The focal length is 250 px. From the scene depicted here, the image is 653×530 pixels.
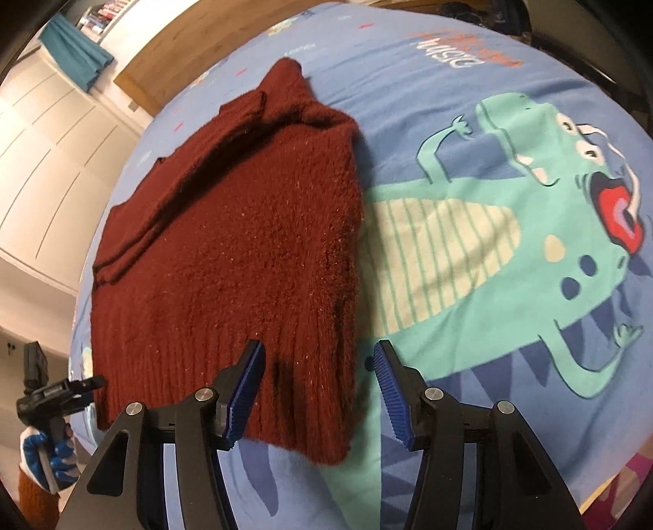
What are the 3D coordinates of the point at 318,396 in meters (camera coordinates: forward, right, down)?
(0.108, -0.002, 0.055)

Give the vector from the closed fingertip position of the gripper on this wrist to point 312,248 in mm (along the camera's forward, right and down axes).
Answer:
(15, -6, -54)

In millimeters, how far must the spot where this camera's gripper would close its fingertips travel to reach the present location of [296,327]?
19

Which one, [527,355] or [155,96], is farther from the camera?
[155,96]

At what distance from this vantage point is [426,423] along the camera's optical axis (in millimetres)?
66

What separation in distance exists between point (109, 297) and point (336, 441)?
39.5 cm

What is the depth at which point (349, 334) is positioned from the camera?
11.1 cm

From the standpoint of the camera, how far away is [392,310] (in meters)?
0.126

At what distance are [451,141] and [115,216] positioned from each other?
540mm

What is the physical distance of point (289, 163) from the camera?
176 millimetres

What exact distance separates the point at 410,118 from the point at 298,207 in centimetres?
12.0

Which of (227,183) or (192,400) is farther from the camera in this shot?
(227,183)

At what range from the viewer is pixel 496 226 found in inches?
4.46

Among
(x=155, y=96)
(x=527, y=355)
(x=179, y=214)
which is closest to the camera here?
(x=527, y=355)

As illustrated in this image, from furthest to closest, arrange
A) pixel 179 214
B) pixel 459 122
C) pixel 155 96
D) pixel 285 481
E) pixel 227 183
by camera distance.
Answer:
pixel 155 96
pixel 179 214
pixel 227 183
pixel 459 122
pixel 285 481

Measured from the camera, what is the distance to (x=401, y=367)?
91 mm

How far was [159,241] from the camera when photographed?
0.809 ft

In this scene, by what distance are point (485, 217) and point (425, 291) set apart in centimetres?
5.7

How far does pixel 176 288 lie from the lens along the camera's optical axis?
0.193 metres

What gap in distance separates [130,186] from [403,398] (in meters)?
0.820

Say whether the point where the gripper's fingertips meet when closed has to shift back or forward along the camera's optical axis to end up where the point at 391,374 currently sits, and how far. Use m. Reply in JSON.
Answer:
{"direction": "back", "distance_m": 0.041}

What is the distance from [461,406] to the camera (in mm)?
70

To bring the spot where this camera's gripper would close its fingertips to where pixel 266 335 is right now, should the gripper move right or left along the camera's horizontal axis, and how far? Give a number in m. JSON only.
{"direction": "left", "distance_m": 0.033}

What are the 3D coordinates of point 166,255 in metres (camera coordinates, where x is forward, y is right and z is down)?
(0.223, -0.160, -0.024)

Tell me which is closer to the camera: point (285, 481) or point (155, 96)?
point (285, 481)

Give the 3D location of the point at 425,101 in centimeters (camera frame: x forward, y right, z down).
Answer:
(16.5, 8.9, -15.2)

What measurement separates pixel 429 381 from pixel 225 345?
0.125 m
